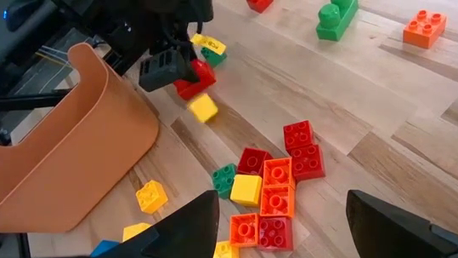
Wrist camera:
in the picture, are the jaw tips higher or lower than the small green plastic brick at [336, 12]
The jaw tips are lower in the picture.
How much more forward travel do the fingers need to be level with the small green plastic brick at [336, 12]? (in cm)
29.7 centimeters from the fingertips.
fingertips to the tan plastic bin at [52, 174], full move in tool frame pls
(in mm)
The fingertips will meet the tan plastic bin at [52, 174] after a gripper-frame move of 274 millimeters left, 91 millimeters down and 217 millimeters forward.
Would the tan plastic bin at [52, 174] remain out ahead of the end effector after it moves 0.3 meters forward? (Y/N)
N
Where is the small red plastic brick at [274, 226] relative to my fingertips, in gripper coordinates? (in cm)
The hand-frame displacement from the fingertips to the small red plastic brick at [274, 226] is 0.4 centimeters right, 11.3 centimeters down and 14.3 centimeters forward.
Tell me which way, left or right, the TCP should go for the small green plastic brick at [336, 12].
Easy: right.
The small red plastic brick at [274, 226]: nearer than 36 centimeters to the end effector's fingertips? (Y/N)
Y
